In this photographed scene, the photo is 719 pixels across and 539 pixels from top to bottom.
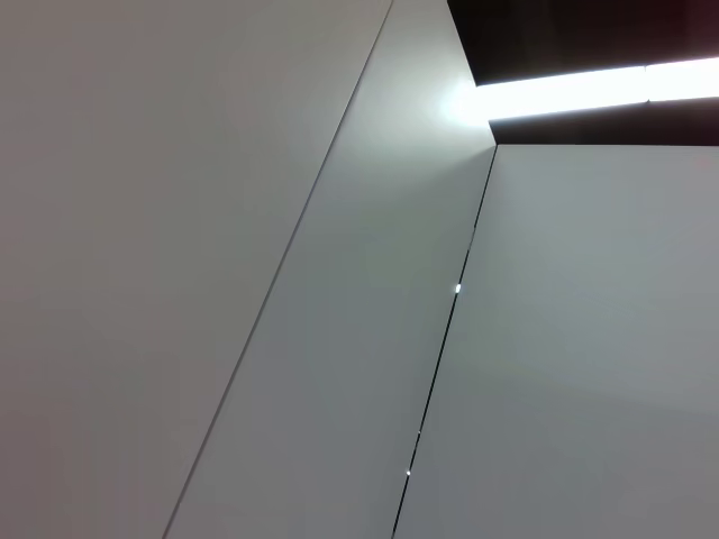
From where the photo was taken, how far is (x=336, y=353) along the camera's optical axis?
0.745 m

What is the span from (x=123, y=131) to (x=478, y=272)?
721mm

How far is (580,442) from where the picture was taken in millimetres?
864

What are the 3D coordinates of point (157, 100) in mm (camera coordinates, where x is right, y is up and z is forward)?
(-141, 125, 500)

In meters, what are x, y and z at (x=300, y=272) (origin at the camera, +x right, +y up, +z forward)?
(-0.051, 0.000, 0.676)

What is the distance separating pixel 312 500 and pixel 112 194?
1.311ft

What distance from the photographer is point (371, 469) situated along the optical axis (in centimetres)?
83.4

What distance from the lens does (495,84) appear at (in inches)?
123.81

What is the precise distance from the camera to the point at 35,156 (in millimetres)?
415

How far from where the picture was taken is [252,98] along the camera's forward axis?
596 millimetres

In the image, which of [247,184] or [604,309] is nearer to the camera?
[247,184]

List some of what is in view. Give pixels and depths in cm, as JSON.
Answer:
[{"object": "light strip", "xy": [595, 85], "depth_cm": 288.2}]

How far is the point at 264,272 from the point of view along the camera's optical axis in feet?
2.043

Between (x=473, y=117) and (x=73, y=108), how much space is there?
78.3cm

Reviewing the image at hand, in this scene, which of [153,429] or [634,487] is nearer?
[153,429]

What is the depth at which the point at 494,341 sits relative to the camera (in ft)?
3.293

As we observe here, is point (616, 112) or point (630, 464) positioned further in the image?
point (616, 112)

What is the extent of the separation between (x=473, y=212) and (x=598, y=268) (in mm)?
230
